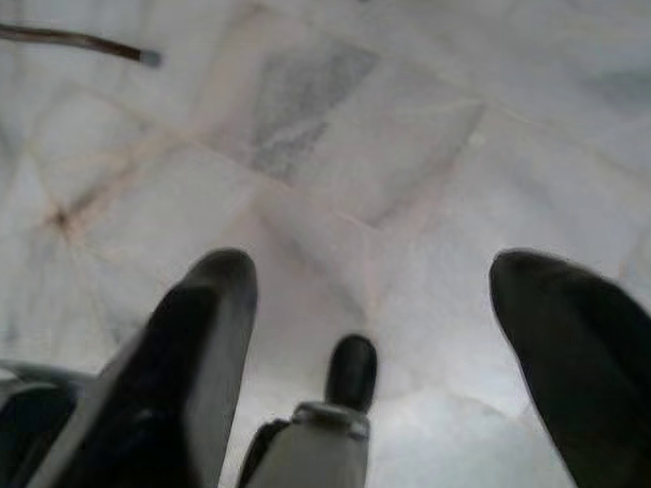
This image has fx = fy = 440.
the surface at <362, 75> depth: 67.4 cm
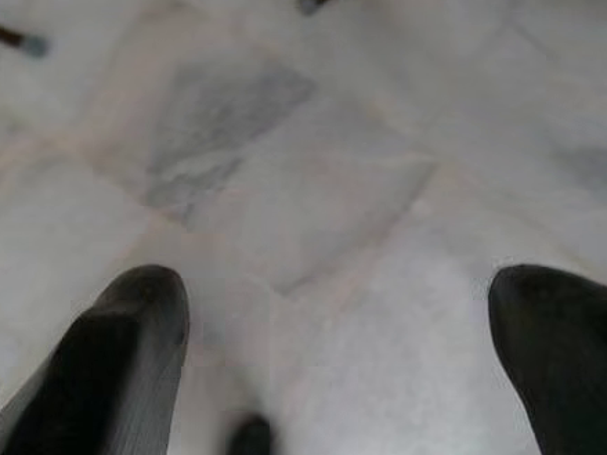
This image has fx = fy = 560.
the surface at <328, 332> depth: 65.8 cm
